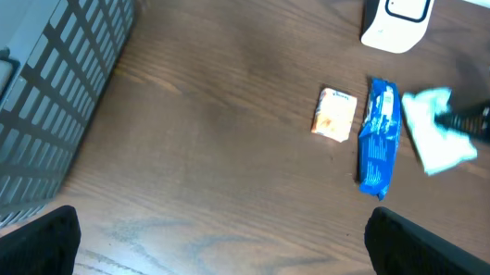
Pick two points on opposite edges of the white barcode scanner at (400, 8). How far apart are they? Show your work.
Physical size ≈ 10.3 cm
Edges: (367, 0), (429, 16)
Size in the image = √((429 - 367)² + (16 - 0)²) = 64 px
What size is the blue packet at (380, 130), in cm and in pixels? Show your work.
Physical size ≈ 18.2 cm
Edges: (367, 193), (391, 83)
Size in the image = √((391 - 367)² + (193 - 83)²) = 113 px
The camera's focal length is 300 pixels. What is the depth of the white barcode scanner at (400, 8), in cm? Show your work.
Distance from the camera = focal length · physical size / size in the image = 300 · 10.3 / 64 = 48.3 cm
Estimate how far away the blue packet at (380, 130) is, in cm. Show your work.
Distance from the camera = focal length · physical size / size in the image = 300 · 18.2 / 113 = 48.3 cm
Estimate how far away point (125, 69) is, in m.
0.480
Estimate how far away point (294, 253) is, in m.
0.435
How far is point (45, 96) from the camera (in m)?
0.262
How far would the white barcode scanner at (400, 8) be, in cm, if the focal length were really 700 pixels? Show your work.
Distance from the camera = focal length · physical size / size in the image = 700 · 10.3 / 64 = 112.7 cm
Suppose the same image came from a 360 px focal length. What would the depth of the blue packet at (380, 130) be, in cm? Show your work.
Distance from the camera = focal length · physical size / size in the image = 360 · 18.2 / 113 = 58.0 cm
